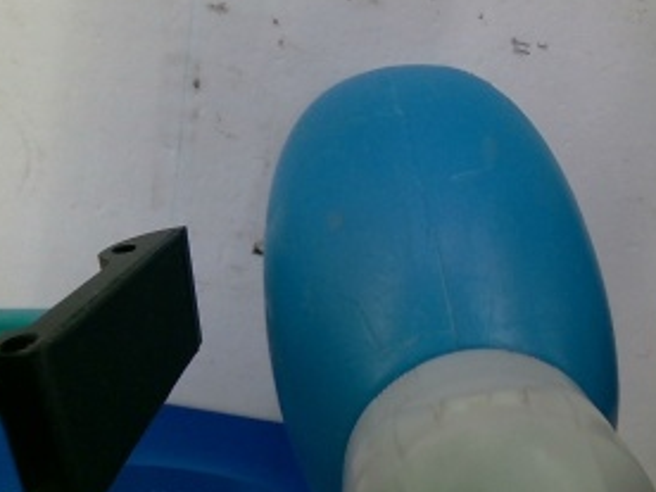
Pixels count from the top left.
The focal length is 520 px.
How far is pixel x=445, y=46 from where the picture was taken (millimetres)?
~212 mm.
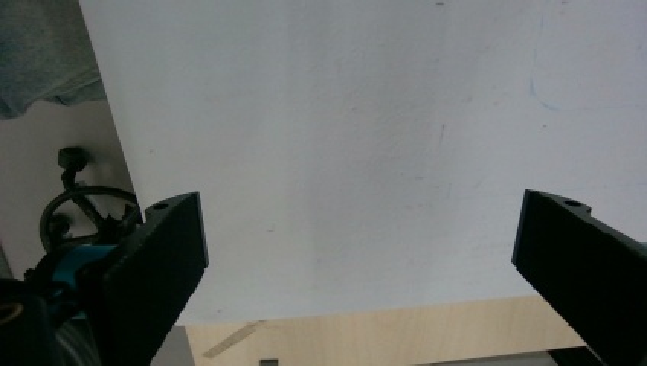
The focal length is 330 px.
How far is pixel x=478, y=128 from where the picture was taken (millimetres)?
~259 mm.
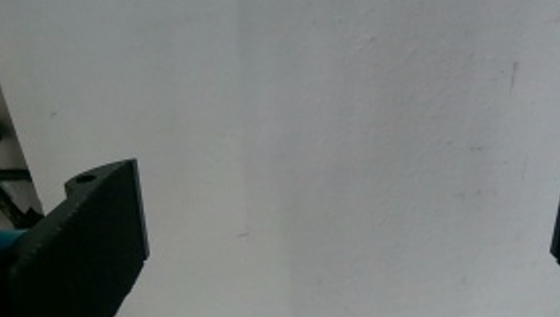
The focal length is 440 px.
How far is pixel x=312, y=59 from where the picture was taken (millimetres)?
~202 mm.
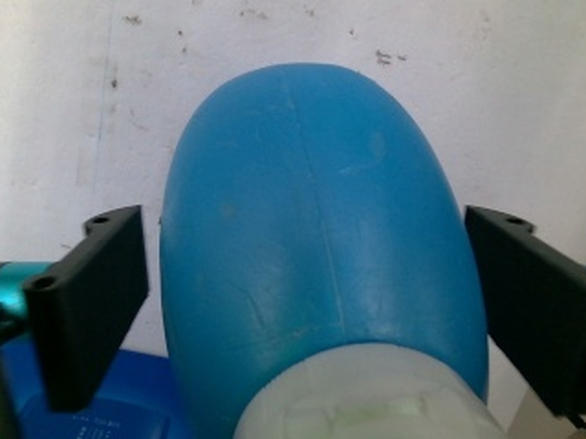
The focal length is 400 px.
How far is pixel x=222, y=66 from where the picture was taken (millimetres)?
~198 mm.
